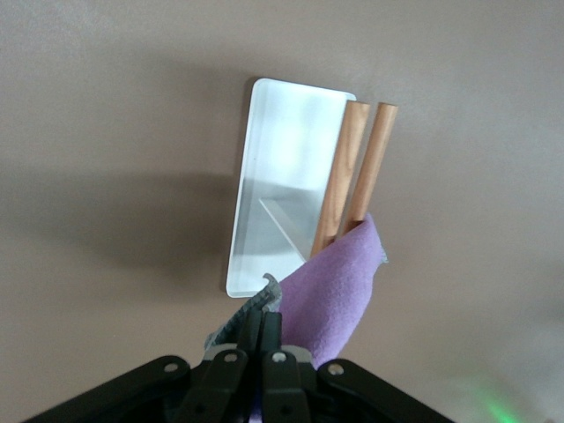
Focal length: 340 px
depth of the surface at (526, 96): 0.422 metres
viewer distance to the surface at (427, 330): 0.566 metres
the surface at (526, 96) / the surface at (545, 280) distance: 0.378 metres
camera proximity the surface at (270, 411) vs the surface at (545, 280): the surface at (270, 411)
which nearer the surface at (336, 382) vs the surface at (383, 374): the surface at (336, 382)
